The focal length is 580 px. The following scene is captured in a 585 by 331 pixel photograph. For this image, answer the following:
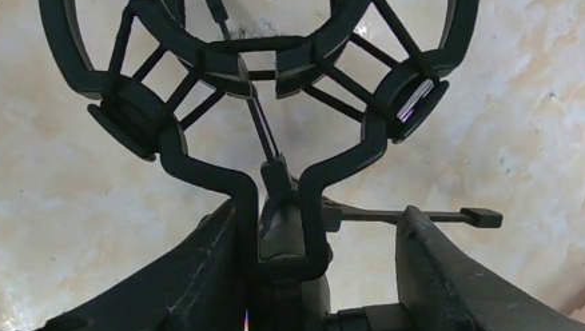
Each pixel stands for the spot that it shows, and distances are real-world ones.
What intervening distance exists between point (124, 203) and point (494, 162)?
0.689 ft

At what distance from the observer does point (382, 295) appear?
0.34m

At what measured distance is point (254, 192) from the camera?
0.418 feet

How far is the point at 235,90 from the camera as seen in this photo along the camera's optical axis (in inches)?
4.94

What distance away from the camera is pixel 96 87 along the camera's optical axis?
12.2 cm

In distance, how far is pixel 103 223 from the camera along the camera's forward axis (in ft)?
1.01

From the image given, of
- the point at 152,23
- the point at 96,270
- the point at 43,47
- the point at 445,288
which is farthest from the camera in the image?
the point at 96,270

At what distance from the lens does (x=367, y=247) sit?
332 mm

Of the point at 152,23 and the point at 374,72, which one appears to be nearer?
the point at 152,23

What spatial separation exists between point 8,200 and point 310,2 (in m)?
0.18

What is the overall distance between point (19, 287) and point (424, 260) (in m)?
0.26

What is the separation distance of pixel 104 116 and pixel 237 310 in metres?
0.05

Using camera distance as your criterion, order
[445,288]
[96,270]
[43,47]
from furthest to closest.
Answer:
[96,270] > [43,47] > [445,288]

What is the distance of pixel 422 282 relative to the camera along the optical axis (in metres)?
0.10

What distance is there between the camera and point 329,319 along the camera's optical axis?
0.12 m

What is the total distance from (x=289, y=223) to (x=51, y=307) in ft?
0.75

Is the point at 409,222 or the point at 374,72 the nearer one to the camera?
the point at 409,222

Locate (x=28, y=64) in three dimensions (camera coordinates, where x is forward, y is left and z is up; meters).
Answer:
(0.289, 0.130, 0.050)

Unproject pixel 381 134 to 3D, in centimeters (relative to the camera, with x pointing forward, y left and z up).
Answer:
(12.3, -1.9, 0.7)

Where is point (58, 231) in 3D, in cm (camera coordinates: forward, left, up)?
(30.4, 12.0, -3.4)

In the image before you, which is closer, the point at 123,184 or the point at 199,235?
the point at 199,235

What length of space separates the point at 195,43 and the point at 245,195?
0.03 metres

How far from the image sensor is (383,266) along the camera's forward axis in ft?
1.10
